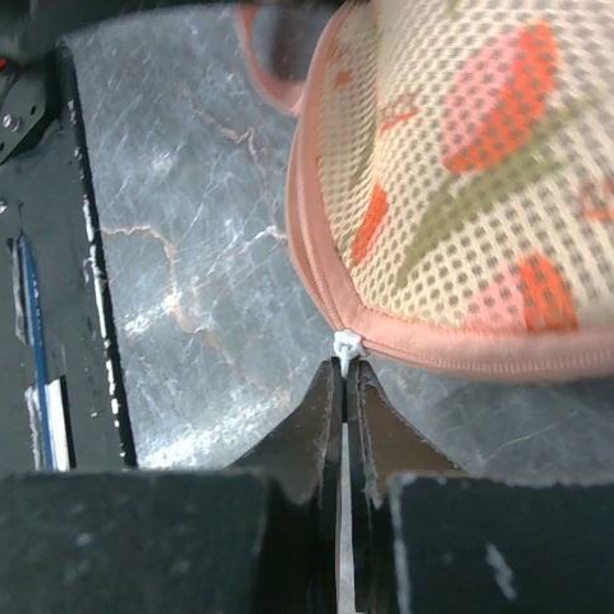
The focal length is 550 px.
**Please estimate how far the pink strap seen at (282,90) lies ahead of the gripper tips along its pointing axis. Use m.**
about 0.135 m

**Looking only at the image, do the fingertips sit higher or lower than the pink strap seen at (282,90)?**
lower

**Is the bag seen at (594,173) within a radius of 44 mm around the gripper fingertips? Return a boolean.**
false

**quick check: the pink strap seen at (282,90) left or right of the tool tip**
left

